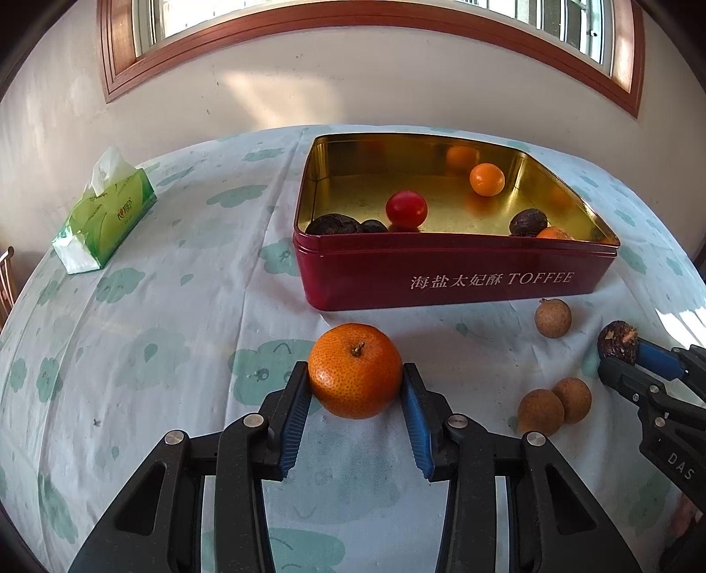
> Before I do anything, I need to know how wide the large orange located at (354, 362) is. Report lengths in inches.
1.5in.
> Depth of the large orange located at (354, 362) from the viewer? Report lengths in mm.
100mm.
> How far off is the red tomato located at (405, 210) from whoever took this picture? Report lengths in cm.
18.8cm.
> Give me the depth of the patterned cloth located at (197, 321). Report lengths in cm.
15.1cm.
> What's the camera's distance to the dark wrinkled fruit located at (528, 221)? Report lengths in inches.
6.9in.
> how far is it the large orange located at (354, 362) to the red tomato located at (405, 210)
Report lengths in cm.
13.0cm.
